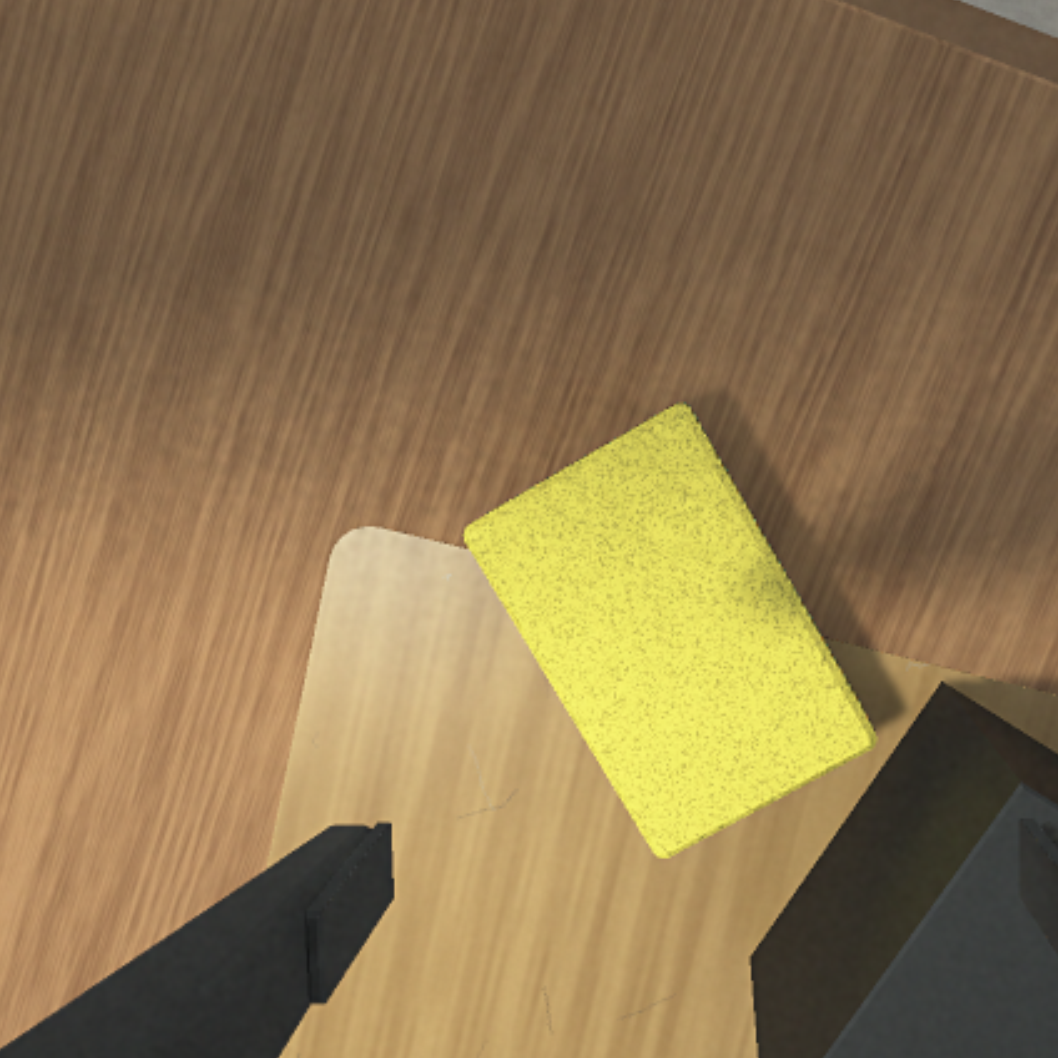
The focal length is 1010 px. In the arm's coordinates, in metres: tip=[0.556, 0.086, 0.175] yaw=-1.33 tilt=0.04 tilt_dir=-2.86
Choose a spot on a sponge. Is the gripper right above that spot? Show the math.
Sponge: at (672, 632)
Spot straight below the gripper: (702, 619)
Error right in the picture ≈ -0.008 m
Error up in the picture ≈ -0.003 m
Picture right, in the arm's axes = (cos(yaw), sin(yaw)) = (cos(-1.33), sin(-1.33)) = (0.238, -0.971)
Picture up, in the arm's axes = (-sin(yaw), cos(yaw)) = (0.971, 0.238)
Move = error right · picture right + error up · picture up = -0.008 · (0.238, -0.971) + (-0.003) · (0.971, 0.238) = (-0.005, 0.007) m
Target = tip + move = (0.556, 0.086) + (-0.005, 0.007) = (0.551, 0.093) m
Distance to move = √((-0.005)² + 0.007²) = 0.009 m
Lined up (within 0.02 m)? 0.009 < 0.02, so yes
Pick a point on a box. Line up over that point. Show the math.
Box: at (951, 939)
Spot straight below the gripper: (702, 619)
Error right in the picture ≈ 0.052 m
Error up in the picture ≈ -0.060 m
Picture right, in the arm's axes = (cos(yaw), sin(yaw)) = (cos(-1.33), sin(-1.33)) = (0.238, -0.971)
Picture up, in the arm's axes = (-sin(yaw), cos(yaw)) = (0.971, 0.238)
Move = error right · picture right + error up · picture up = 0.052 · (0.238, -0.971) + (-0.060) · (0.971, 0.238) = (-0.046, -0.065) m
Target = tip + move = (0.556, 0.086) + (-0.046, -0.065) = (0.510, 0.021) m
Distance to move = √((-0.046)² + (-0.065)²) = 0.080 m
Already lined up (within 0.02 m)? 0.080 ≥ 0.02, so no
